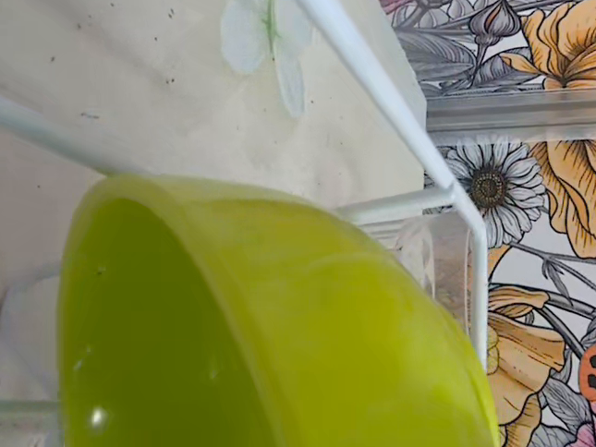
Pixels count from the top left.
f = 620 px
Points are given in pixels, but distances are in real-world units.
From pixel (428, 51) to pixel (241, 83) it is 35 cm.
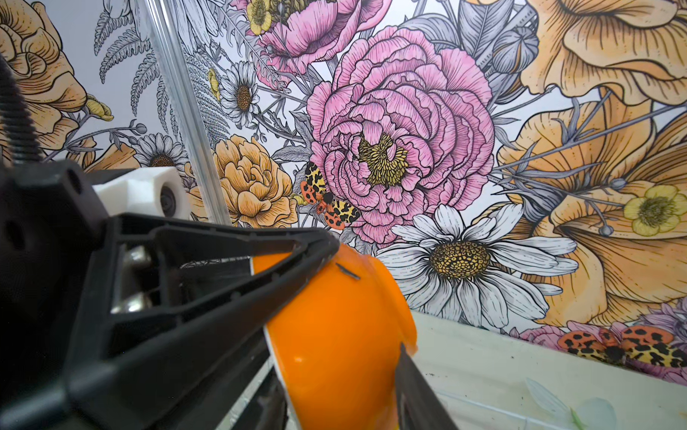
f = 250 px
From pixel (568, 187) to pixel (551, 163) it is 4 cm.
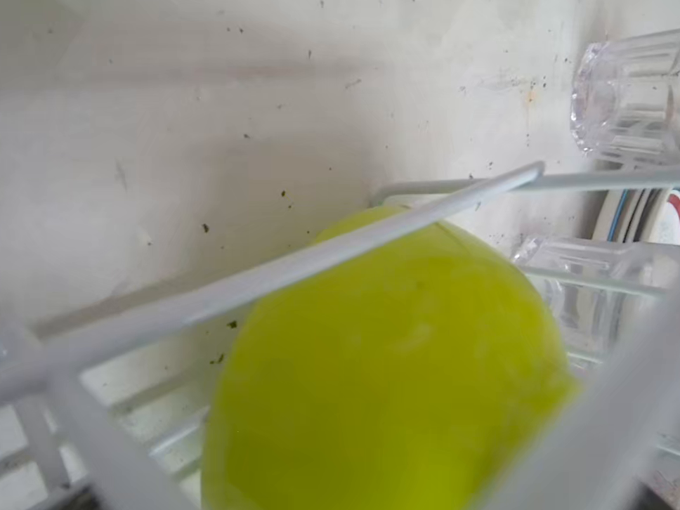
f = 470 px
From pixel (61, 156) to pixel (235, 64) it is 5 cm.
